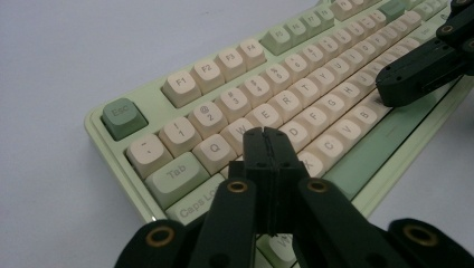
ok so the keyboard at column 286, row 80 and the green Esc key at column 124, row 120, which one is further away from the camera in this shot
[a] the keyboard
[b] the green Esc key
a
